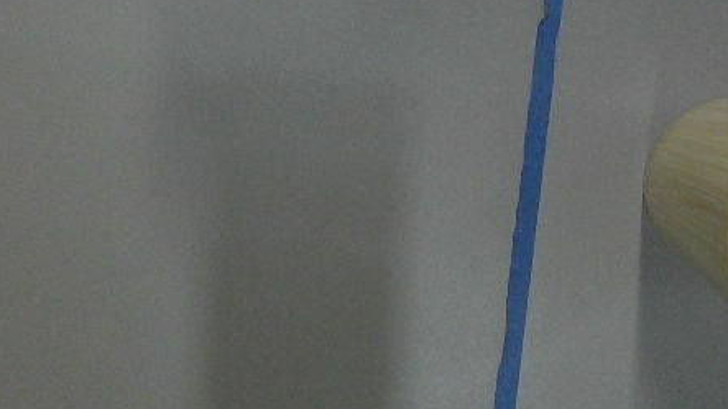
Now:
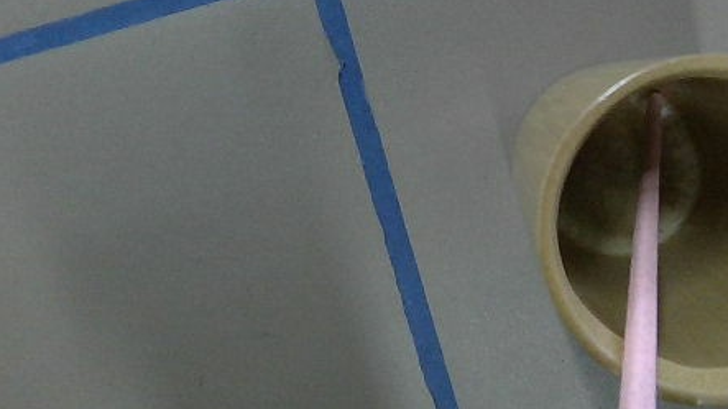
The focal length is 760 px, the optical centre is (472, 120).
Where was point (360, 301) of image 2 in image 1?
[481, 213]
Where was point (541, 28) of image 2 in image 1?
[720, 50]
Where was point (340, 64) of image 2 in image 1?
[545, 14]
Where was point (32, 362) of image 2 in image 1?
[193, 154]
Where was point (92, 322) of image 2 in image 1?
[257, 142]
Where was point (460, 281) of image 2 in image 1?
[569, 230]
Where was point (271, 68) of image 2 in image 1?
out of view
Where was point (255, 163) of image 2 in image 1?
[443, 66]
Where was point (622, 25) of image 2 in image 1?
out of view
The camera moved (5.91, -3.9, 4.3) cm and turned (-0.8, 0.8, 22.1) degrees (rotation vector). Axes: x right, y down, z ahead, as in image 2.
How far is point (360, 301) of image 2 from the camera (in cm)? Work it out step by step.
In image 1: (481, 213)
Lens distortion: small
With the camera's turn undone = (481, 213) rotated by (0.8, -0.8, -22.1) degrees = (503, 194)
Shift in x = 503 - 360 = 143 px
Pixels from centre = 503 - 472 = 31 px
Depth = (focal length · move right - pixels from centre · move ahead) / shift = (760 · 5.91 - 31 · 4.3) / 143 = (4491.6 - 133.3) / 143 = 4358.3 / 143 = 30.5 cm
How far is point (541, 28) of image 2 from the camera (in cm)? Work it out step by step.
In image 1: (720, 50)
Lens distortion: small
With the camera's turn undone = (720, 50) rotated by (0.8, -0.8, -22.1) degrees = (663, -46)
Shift in x = 663 - 541 = 122 px
Pixels from centre = 663 - 472 = 191 px
Depth = (focal length · move right - pixels from centre · move ahead) / shift = (760 · 5.91 - 191 · 4.3) / 122 = (4491.6 - 821.3) / 122 = 3670.3 / 122 = 30.1 cm
